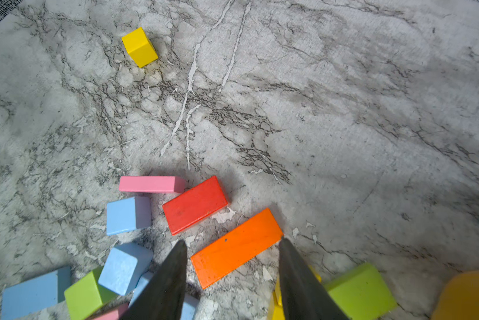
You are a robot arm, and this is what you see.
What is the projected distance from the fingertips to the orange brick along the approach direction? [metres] Looks like 0.061 m.
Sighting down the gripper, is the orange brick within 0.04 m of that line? No
